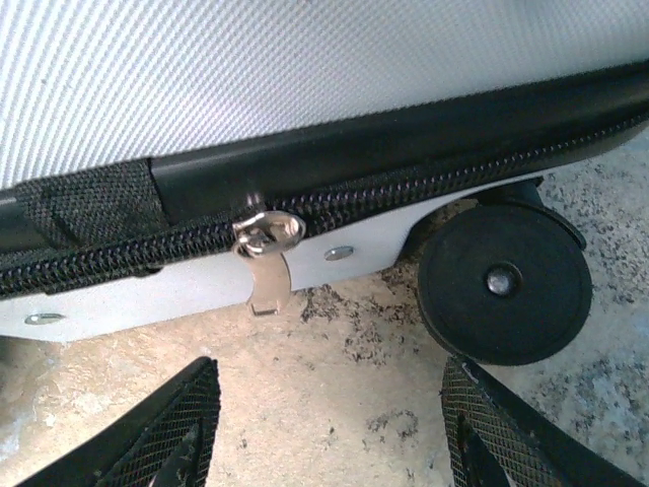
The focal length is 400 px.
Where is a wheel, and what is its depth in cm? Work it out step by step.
Pixel: (505, 293)
Opposite edges: (418, 285), (591, 285)
Apparent size = 591 - 418 = 173 px
True size ~ 5.9 cm
Depth = focal length * true size / apparent size = 400 * 5.9 / 173 = 13.6 cm
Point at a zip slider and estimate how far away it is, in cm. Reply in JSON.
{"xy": [267, 235], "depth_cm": 8.0}
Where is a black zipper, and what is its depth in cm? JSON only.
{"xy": [330, 208], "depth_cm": 8.1}
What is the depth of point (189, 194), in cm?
7.3
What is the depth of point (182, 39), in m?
0.055
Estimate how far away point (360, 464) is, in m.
0.158
